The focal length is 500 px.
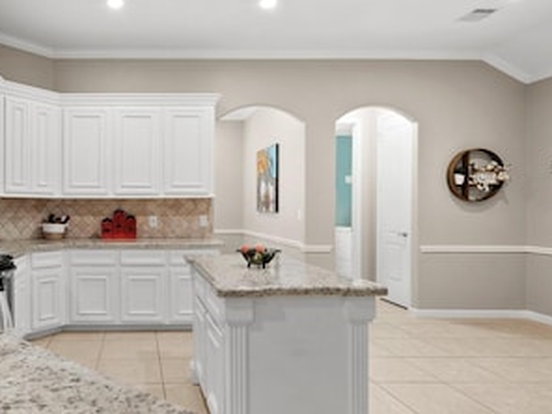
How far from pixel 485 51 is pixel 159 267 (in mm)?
4205

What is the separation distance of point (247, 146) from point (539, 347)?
16.5 ft

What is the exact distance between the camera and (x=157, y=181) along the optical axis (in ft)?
16.1

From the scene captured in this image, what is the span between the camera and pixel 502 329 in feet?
18.7

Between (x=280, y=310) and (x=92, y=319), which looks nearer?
(x=280, y=310)

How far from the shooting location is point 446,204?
6101mm

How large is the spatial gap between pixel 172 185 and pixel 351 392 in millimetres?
3121

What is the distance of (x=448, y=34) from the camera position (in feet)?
18.2

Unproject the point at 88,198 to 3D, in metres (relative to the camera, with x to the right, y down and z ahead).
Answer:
(-1.96, -0.09, 4.87)

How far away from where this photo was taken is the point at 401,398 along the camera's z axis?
3.55 meters

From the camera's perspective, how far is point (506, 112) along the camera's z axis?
627 cm

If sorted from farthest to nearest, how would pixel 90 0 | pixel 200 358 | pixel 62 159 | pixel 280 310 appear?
1. pixel 62 159
2. pixel 90 0
3. pixel 200 358
4. pixel 280 310

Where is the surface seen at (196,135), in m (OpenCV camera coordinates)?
(-0.84, -0.73, 5.00)

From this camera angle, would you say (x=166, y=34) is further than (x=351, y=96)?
No

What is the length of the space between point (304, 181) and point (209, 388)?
3202mm

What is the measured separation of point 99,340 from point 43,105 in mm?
2337

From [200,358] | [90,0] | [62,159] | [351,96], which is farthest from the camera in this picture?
[351,96]

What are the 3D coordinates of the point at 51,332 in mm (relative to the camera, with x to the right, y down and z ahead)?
(-2076, 1170, 4218)

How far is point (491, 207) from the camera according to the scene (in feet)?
20.4

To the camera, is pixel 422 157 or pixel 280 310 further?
pixel 422 157

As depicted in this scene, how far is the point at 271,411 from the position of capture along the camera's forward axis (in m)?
2.27

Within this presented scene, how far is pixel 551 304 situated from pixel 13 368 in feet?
20.0

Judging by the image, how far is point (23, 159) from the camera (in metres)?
4.26
